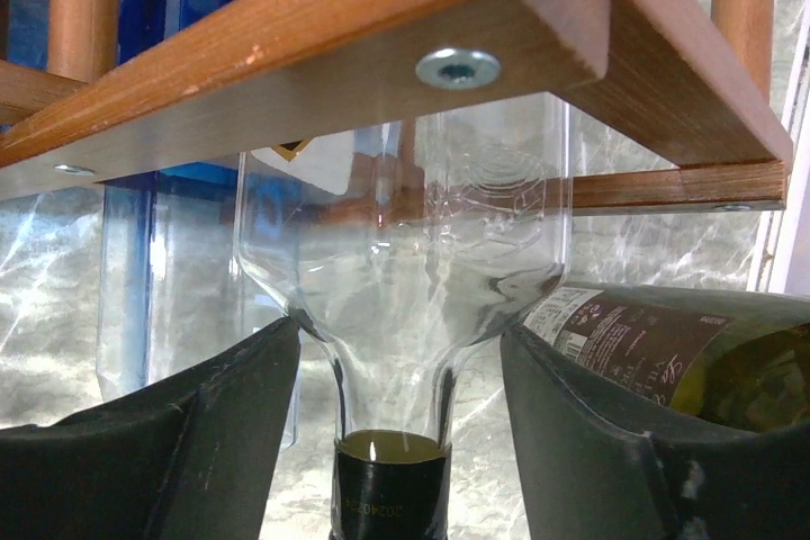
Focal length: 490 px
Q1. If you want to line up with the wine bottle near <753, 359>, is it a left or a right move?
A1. right

